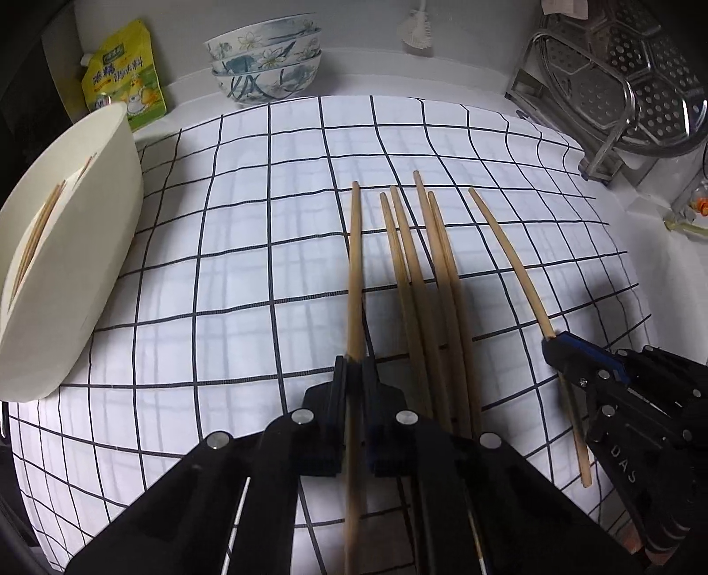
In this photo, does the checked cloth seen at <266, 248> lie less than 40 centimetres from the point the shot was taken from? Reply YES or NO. YES
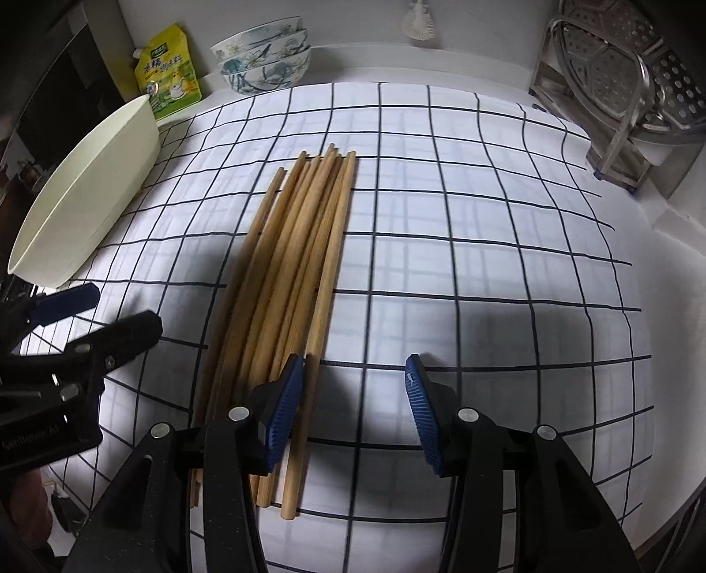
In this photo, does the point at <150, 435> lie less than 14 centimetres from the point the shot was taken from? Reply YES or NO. YES
